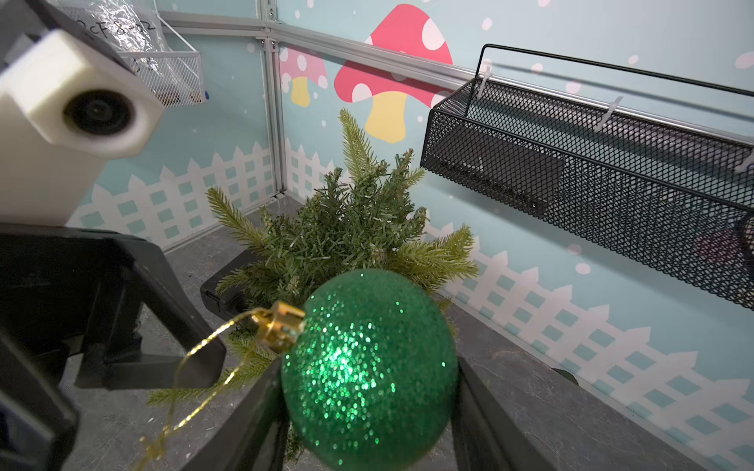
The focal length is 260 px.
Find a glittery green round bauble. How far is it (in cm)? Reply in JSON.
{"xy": [370, 367], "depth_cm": 7.0}
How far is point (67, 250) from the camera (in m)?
0.117
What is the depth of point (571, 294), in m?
0.502
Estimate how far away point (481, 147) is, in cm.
31.9
